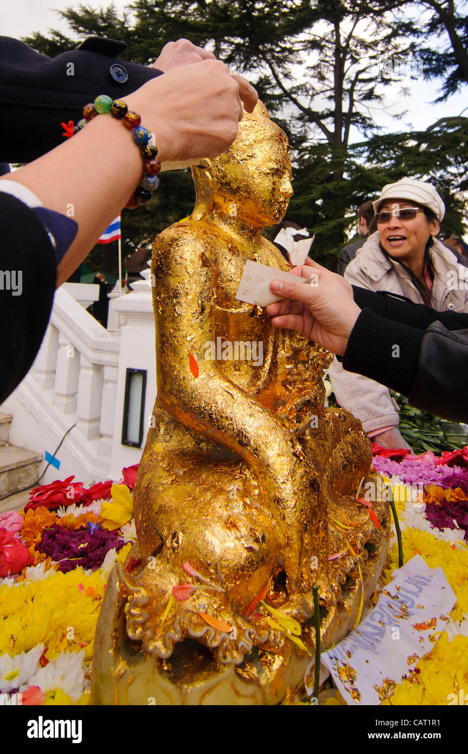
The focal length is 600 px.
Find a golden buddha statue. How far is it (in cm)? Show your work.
Position in the image: (237, 470)
Edges: (228, 701), (260, 103)
Apparent span = √((260 - 228)² + (701 - 103)²) = 599 px
Actual span ≈ 72.3 cm
Depth = focal length × actual span / apparent span = 600 × 72.3 / 599 = 72.4 cm
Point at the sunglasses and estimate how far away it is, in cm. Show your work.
Position in the image: (398, 213)
Edges: (376, 218), (423, 210)
Apparent span = √((423 - 376)² + (218 - 210)²) = 48 px
Actual span ≈ 12.8 cm
Depth = focal length × actual span / apparent span = 600 × 12.8 / 48 = 160.0 cm
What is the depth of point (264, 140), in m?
0.824
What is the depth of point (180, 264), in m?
0.753
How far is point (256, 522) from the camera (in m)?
0.684
